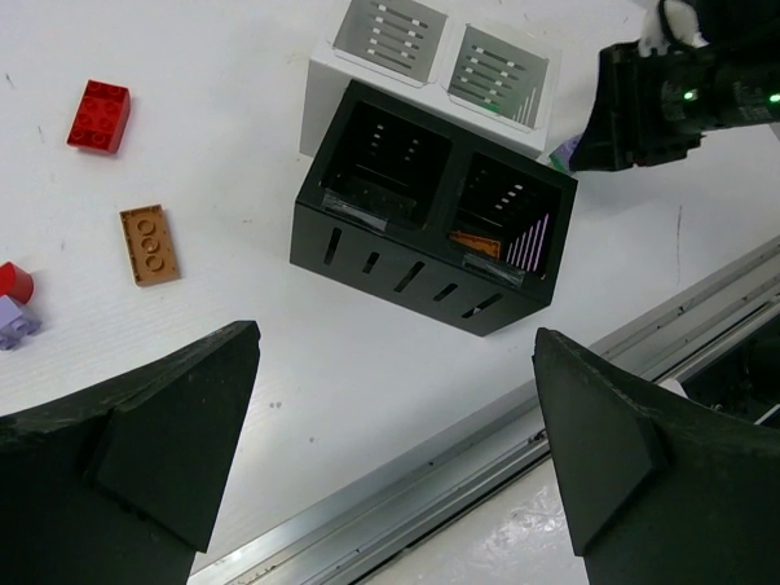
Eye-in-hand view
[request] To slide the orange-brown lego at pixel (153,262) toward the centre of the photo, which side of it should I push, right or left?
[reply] Left
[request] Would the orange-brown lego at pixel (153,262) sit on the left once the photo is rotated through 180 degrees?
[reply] No
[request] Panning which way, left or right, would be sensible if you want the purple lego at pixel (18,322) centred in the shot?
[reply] Left
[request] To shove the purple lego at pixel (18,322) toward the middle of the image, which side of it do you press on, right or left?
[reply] Left
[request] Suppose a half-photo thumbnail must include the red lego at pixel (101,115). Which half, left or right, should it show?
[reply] Left
